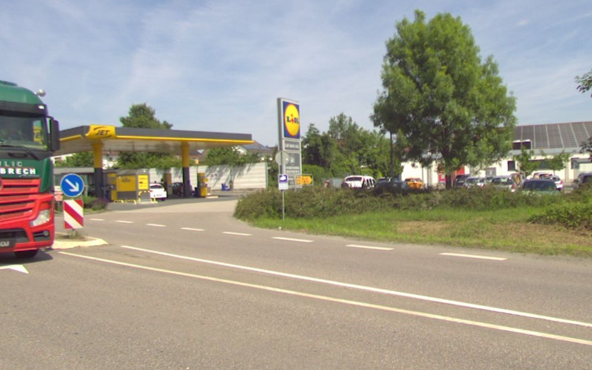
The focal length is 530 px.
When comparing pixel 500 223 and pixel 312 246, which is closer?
pixel 312 246

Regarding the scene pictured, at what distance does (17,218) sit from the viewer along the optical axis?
1191 centimetres

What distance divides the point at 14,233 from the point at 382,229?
10.6 metres

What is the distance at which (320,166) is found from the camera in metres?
78.7

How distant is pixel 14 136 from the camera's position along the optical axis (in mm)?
13120

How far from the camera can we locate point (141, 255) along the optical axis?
40.7 ft

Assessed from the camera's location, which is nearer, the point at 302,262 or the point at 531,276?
the point at 531,276

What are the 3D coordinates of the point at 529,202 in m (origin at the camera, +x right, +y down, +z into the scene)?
(8.59, 0.64, 18.66)

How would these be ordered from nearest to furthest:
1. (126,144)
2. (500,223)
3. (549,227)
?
(549,227)
(500,223)
(126,144)

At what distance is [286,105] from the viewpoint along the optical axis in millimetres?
28753

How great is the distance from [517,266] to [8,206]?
10.3 m

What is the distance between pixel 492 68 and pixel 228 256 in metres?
15.2

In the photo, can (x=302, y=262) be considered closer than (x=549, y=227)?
Yes

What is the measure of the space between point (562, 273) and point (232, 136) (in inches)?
1760

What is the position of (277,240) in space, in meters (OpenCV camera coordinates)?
(-0.53, 1.59, 15.76)

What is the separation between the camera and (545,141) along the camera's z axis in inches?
2802

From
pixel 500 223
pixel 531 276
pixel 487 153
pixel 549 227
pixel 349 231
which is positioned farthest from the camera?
pixel 487 153

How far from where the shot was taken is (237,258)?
11.7 metres

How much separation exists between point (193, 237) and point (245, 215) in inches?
280

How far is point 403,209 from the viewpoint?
1981 cm

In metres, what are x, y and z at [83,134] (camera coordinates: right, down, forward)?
(-15.92, -3.69, 41.71)

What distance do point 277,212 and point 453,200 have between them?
7.38 metres

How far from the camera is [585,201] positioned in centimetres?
1735
